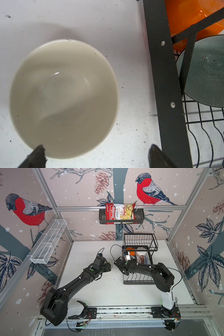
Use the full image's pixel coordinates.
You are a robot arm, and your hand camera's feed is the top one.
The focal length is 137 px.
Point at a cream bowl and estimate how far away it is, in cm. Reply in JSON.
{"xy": [64, 99], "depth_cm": 20.1}
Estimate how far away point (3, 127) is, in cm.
18.0
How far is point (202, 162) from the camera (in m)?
0.269
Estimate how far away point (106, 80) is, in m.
0.171
